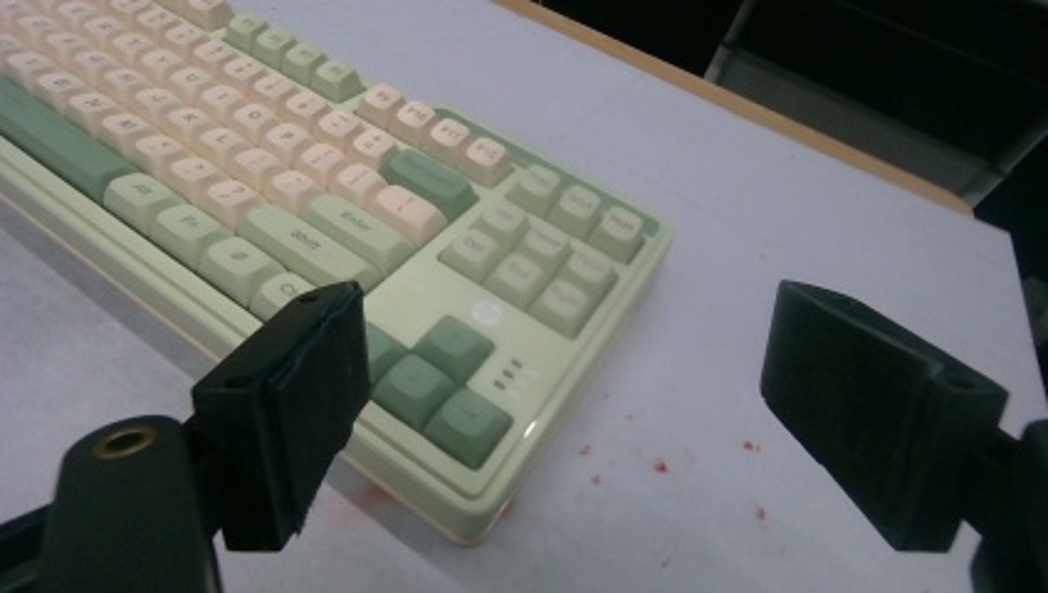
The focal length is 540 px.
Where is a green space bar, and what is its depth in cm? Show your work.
Pixel: (38, 129)
Edges: (41, 162), (69, 121)
Apparent size = √((69 − 41)² + (162 − 121)²) = 50 px
Physical size ≈ 1.8 cm
Distance from the camera = focal length × physical size ÷ apparent size = 540 × 1.8 ÷ 50 = 19.4 cm
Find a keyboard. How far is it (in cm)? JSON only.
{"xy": [238, 169], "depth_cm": 20.0}
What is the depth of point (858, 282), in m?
0.29
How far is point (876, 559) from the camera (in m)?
0.18
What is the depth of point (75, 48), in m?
0.23
